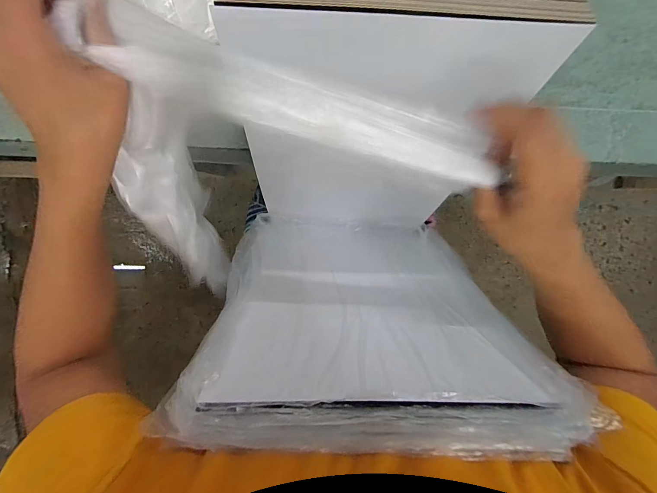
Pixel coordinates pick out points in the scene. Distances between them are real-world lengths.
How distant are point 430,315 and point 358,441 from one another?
146mm

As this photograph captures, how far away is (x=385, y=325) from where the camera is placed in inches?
12.05

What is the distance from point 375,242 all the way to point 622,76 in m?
0.363

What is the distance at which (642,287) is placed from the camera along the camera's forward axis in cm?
131.7

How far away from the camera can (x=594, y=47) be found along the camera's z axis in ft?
1.311

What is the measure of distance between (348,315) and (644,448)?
0.247 meters

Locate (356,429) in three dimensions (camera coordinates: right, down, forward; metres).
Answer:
(0.018, 0.120, 0.219)

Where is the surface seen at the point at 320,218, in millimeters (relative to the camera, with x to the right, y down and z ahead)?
(-13, -46, 536)

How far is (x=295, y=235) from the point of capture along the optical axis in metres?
0.504

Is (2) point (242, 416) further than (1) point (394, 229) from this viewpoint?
No

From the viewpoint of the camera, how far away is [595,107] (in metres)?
0.405

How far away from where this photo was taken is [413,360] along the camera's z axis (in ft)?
0.865

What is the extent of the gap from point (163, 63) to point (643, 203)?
64.13 inches

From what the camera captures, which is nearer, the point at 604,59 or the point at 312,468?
the point at 312,468

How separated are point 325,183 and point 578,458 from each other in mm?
416

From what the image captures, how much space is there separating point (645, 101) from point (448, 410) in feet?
1.511

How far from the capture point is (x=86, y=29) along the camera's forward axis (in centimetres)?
20.2

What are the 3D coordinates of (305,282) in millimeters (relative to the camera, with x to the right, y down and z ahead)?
(-26, 41, 377)

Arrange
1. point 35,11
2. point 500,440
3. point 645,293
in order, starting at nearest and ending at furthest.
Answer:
point 35,11
point 500,440
point 645,293

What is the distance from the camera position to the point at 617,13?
1.281ft

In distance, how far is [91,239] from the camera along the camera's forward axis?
266mm

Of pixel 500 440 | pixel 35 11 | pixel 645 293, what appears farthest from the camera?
pixel 645 293

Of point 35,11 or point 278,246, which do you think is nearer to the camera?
point 35,11
